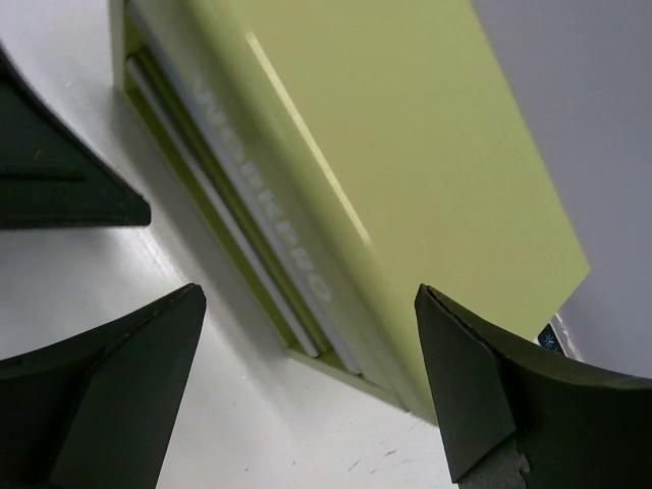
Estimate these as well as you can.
camera depth of the point at (x=548, y=21) = 37.8 centimeters.
sensor-to-point at (x=219, y=454) distance = 33.5 centimeters.
range to the point at (x=222, y=339) = 34.3 centimeters.
more distant of the point at (x=466, y=209) / the point at (x=141, y=313) = The point at (x=466, y=209).
nearer to lens (the point at (x=265, y=391) / the point at (x=33, y=299)) = The point at (x=33, y=299).
the point at (x=141, y=313) distance from the point at (x=548, y=21) = 44.4 centimeters.
